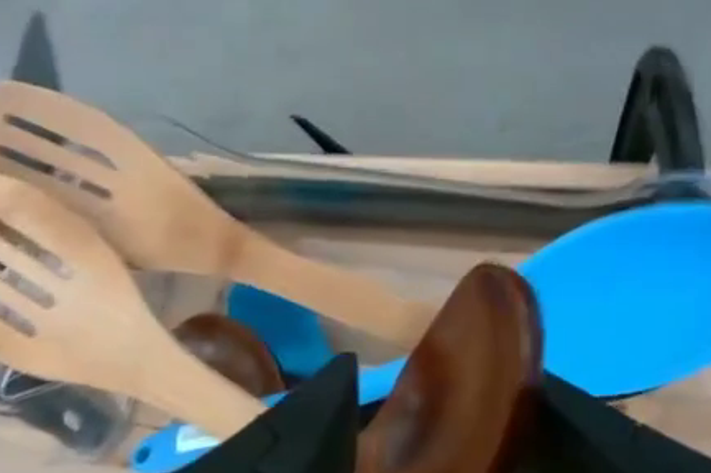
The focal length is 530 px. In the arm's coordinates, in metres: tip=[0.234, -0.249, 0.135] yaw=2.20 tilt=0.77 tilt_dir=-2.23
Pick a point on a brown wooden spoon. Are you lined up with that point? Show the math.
Brown wooden spoon: pixel (462, 396)
Going straight down, the gripper lands at: (430, 374)
Error right in the picture ≈ 0.008 m
Error up in the picture ≈ -0.007 m
Picture right, in the arm's axes = (cos(yaw), sin(yaw)) = (cos(2.20), sin(2.20)) = (-0.589, 0.808)
Picture up, in the arm's axes = (-sin(yaw), cos(yaw)) = (-0.808, -0.589)
Move = error right * picture right + error up * picture up = 0.008 * (-0.589, 0.808) + (-0.007) * (-0.808, -0.589) = (0.001, 0.011) m
Target = tip + move = (0.234, -0.249) + (0.001, 0.011) = (0.235, -0.238) m
Distance to move = sqrt(0.001^2 + 0.011^2) = 0.011 m
Lined up (within 0.02 m)? 0.011 < 0.02, so yes
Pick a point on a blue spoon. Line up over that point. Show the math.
Blue spoon: pixel (660, 299)
Going straight down, the gripper lands at: (430, 374)
Error right in the picture ≈ 0.060 m
Error up in the picture ≈ 0.030 m
Picture right, in the arm's axes = (cos(yaw), sin(yaw)) = (cos(2.20), sin(2.20)) = (-0.589, 0.808)
Picture up, in the arm's axes = (-sin(yaw), cos(yaw)) = (-0.808, -0.589)
Move = error right * picture right + error up * picture up = 0.060 * (-0.589, 0.808) + 0.030 * (-0.808, -0.589) = (-0.060, 0.031) m
Target = tip + move = (0.234, -0.249) + (-0.060, 0.031) = (0.174, -0.218) m
Distance to move = sqrt((-0.060)^2 + 0.031^2) = 0.068 m
Lined up to begin with (within 0.02 m)? 0.068 >= 0.02, so no
